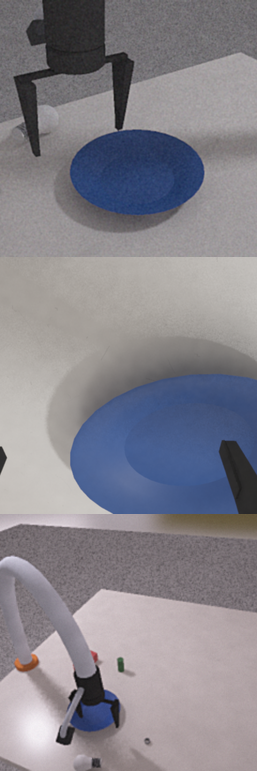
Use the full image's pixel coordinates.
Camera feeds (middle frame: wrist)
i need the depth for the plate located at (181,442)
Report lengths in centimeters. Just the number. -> 20.6
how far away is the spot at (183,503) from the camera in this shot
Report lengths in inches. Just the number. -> 9.6
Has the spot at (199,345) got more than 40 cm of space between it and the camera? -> No.
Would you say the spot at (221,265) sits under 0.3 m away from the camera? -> Yes.
